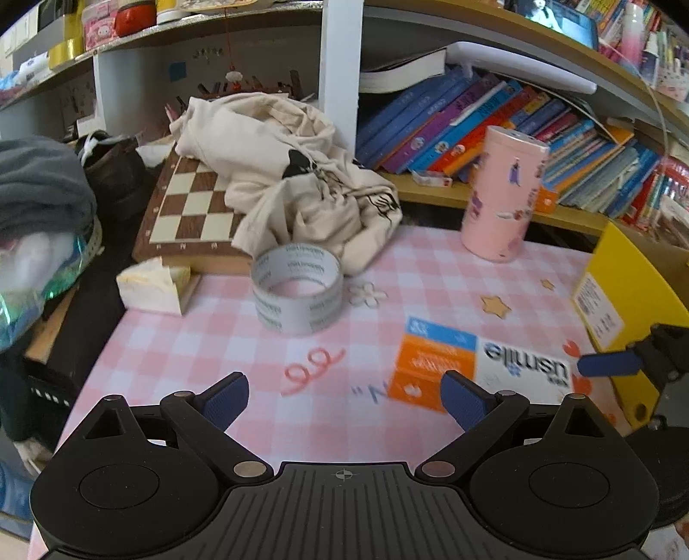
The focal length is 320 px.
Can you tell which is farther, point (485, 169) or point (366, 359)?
point (485, 169)

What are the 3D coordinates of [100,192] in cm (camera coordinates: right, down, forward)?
(-29.0, -12.4, 28.2)

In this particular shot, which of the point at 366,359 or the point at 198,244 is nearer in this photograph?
the point at 366,359

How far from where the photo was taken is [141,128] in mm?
482

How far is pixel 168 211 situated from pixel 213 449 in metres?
0.322

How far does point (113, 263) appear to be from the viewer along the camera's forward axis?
28.8cm

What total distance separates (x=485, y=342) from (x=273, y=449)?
0.174 meters

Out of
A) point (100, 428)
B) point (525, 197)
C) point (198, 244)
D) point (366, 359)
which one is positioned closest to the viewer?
point (100, 428)

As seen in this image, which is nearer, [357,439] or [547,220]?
[357,439]

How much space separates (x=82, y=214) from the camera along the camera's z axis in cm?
25.3

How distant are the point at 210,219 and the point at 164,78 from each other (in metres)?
0.520

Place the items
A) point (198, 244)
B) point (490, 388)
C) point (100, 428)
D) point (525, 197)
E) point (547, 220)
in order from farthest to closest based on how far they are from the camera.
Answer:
point (547, 220)
point (525, 197)
point (198, 244)
point (490, 388)
point (100, 428)

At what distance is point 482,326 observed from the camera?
300mm

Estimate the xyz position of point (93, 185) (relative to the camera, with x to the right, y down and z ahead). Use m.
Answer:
(-0.296, -0.132, 0.274)

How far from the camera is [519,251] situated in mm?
391

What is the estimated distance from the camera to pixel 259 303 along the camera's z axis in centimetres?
26.9

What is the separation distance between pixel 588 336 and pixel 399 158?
366mm

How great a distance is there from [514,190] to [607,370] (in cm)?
23.3

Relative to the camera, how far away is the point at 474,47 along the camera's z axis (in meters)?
0.266

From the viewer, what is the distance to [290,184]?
299mm

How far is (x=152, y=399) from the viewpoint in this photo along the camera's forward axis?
21.6 centimetres

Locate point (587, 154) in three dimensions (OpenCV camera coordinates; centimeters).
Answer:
(42.6, -25.4, 40.7)

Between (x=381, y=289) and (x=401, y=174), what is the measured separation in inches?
9.62
